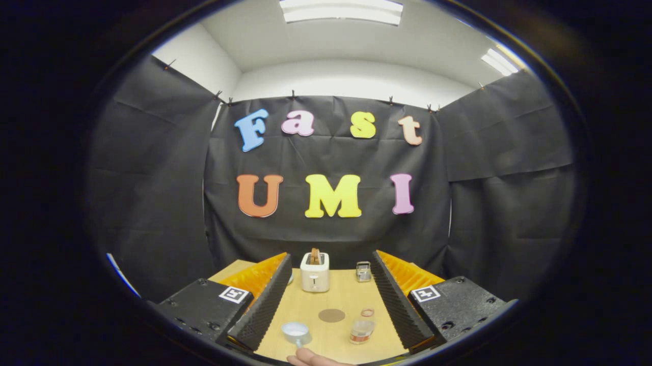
Depth-wise, which is further back, the table @ [326, 297] or the surface at [287, 226]?

the surface at [287, 226]

camera-to-surface at [354, 103] minus camera-to-surface at [358, 285]?

19.3 inches

In terms of distance to the camera, which is greater: the surface at [234, 213] or the surface at [338, 285]?

the surface at [234, 213]

Can you see whether the toaster @ [315, 272] or the surface at [417, 115] is farther from the camera?

the surface at [417, 115]

Along the viewing direction, how far away is the surface at [310, 310]?

17.9 inches

